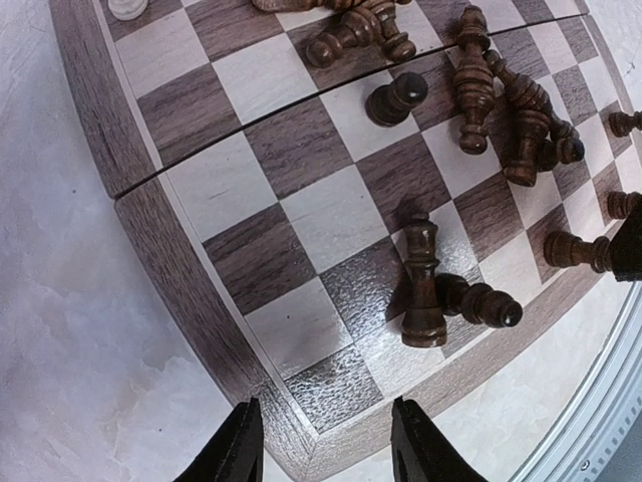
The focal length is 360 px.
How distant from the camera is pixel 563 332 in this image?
184 millimetres

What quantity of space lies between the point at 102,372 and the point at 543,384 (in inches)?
9.85

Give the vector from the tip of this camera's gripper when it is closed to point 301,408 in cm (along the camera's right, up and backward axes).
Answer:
(-0.9, -1.5, -3.5)

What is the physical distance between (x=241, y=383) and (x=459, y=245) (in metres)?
0.10

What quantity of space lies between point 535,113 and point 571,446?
0.25 m

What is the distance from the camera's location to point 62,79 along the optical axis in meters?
0.12

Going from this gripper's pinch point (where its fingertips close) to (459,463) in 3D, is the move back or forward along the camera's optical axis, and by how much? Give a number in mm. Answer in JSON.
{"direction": "back", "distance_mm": 35}

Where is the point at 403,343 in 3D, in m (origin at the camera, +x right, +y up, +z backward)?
(0.031, -0.038, -0.127)

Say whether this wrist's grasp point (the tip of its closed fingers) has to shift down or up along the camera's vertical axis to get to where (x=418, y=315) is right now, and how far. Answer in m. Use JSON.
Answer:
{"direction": "up", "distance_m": 0.024}

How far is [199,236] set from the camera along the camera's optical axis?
0.388ft

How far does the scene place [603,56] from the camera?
15.2 cm

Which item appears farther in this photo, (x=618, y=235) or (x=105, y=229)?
(x=105, y=229)

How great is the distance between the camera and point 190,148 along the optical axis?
115 mm

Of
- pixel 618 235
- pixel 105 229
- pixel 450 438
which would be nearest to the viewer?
pixel 618 235

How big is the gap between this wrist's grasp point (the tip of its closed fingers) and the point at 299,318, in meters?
0.04

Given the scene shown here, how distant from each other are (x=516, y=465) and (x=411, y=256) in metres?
0.19

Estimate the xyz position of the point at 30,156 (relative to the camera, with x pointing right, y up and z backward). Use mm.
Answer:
(-138, 40, -124)

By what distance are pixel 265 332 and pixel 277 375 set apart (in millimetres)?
18

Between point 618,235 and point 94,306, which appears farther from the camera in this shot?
point 94,306

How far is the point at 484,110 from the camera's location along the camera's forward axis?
12.3 cm

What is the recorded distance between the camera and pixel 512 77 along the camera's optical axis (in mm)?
127

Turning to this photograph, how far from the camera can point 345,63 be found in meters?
0.12

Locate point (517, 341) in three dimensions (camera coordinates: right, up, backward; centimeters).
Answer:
(9.3, -4.8, -14.7)

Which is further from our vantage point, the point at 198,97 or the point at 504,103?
the point at 504,103

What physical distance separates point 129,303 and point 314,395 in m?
0.09

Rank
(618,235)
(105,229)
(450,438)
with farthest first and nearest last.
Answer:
(450,438), (105,229), (618,235)

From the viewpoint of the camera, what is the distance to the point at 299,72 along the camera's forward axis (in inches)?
4.76
